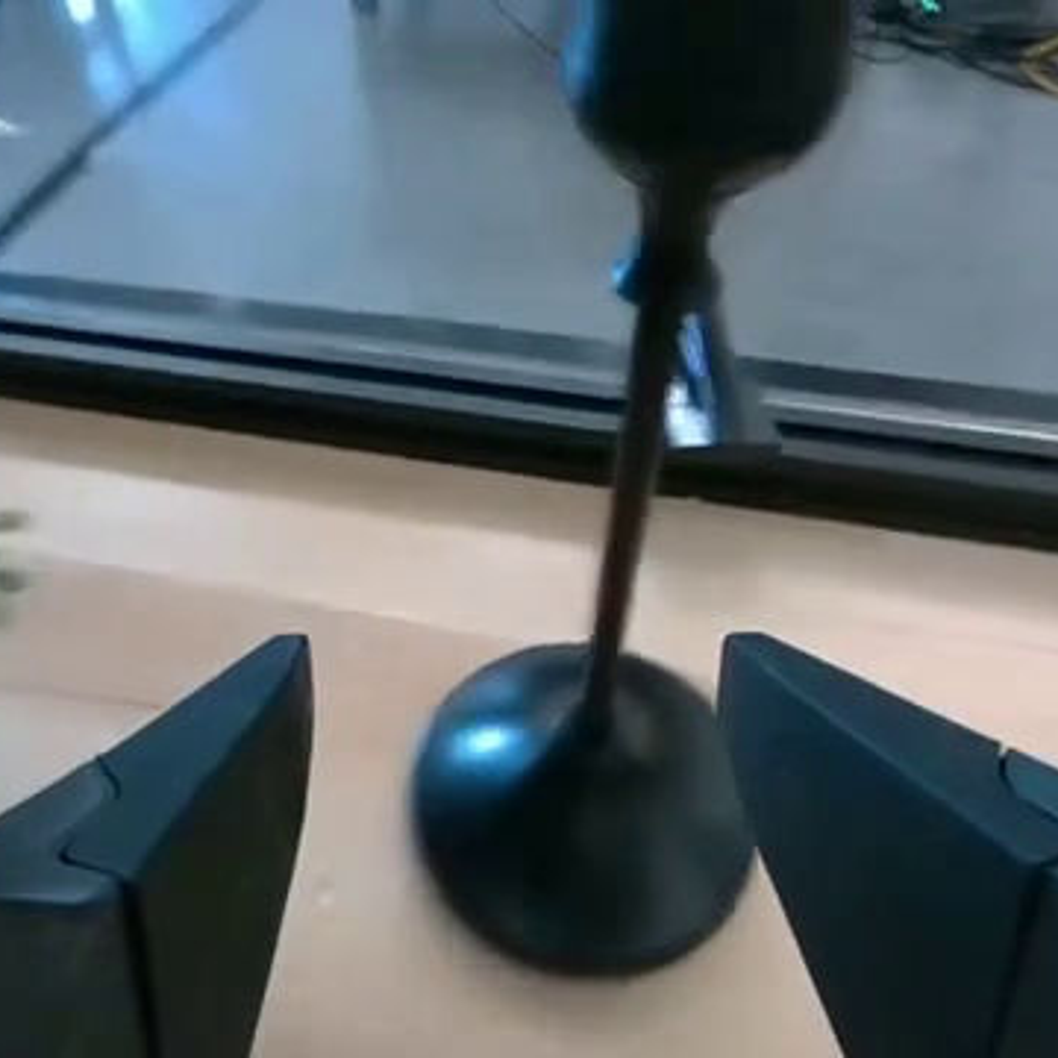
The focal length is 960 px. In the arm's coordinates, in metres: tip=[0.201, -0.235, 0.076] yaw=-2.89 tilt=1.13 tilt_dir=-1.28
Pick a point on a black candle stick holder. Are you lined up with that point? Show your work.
Black candle stick holder: at (586, 815)
Going straight down, the gripper lands at: (548, 956)
Error right in the picture ~ 0.009 m
Error up in the picture ~ 0.022 m
Picture right, in the arm's axes = (cos(yaw), sin(yaw)) = (cos(-2.89), sin(-2.89)) = (-0.969, -0.249)
Picture up, in the arm's axes = (-sin(yaw), cos(yaw)) = (0.249, -0.969)
Move = error right * picture right + error up * picture up = 0.009 * (-0.969, -0.249) + 0.022 * (0.249, -0.969) = (-0.003, -0.024) m
New position = tip + move = (0.201, -0.235) + (-0.003, -0.024) = (0.198, -0.259) m
Distance to move = sqrt((-0.003)**2 + (-0.024)**2) = 0.024 m
Lined up (within 0.02 m)? 0.024 >= 0.02, so no
